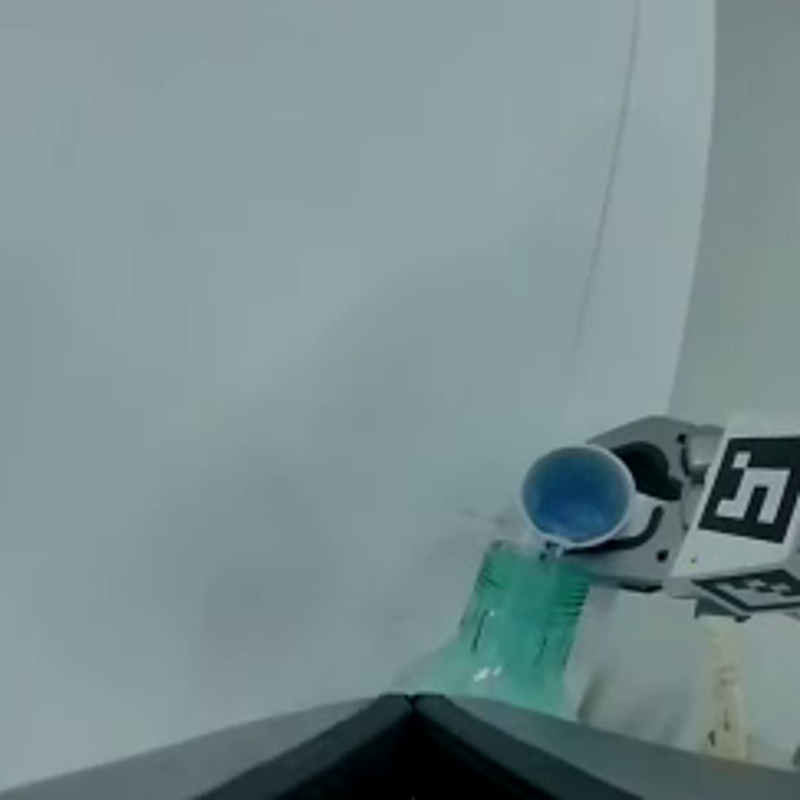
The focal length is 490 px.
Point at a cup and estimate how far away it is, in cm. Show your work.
Pixel: (577, 492)
Endpoints: (529, 523), (629, 473)
Apparent size = √((629 − 529)² + (523 − 473)²) = 112 px
True size ≈ 7.5 cm
Distance = focal length × true size / apparent size = 490 × 7.5 / 112 = 32.8 cm
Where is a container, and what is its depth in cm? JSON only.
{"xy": [511, 620], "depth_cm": 26.3}
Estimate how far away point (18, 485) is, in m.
0.39
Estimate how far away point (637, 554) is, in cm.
28.3
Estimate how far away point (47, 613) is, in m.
0.39
